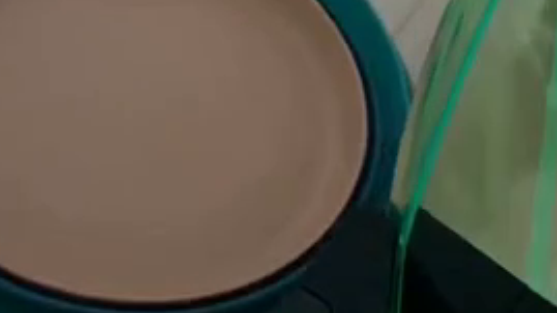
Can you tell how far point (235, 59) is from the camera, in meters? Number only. 0.293
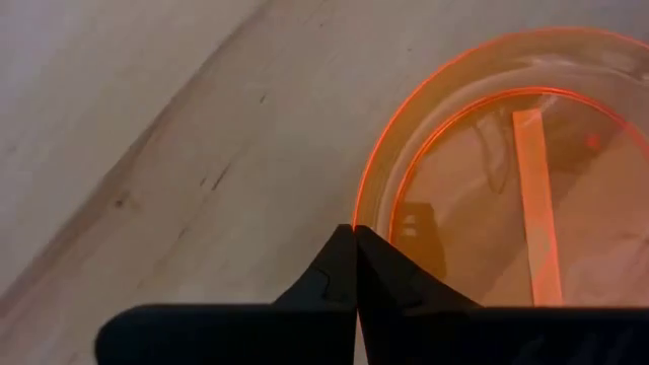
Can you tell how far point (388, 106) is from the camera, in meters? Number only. 0.122
